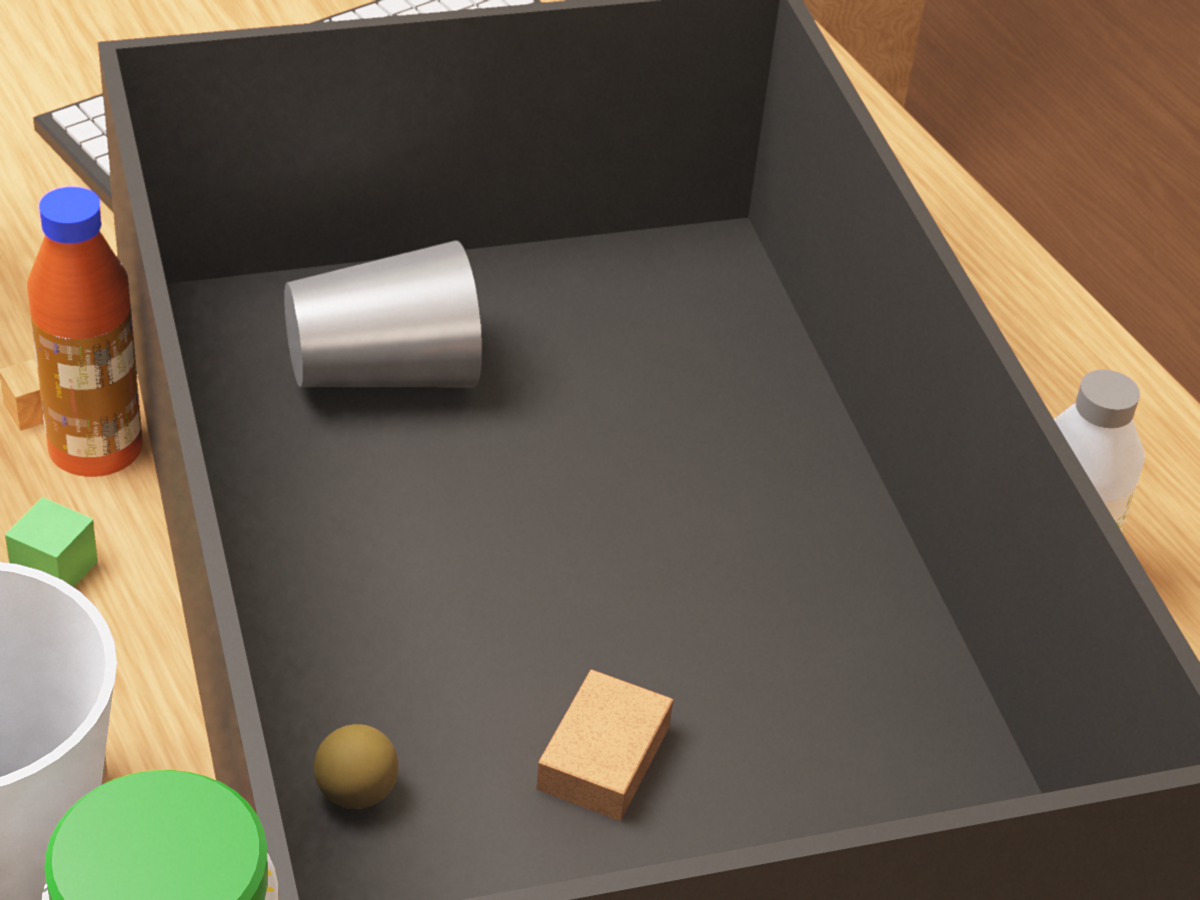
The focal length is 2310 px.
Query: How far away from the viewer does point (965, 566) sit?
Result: Looks like 119 cm.
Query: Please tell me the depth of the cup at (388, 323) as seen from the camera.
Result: Roughly 126 cm from the viewpoint.
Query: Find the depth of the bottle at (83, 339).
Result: About 118 cm from the camera.
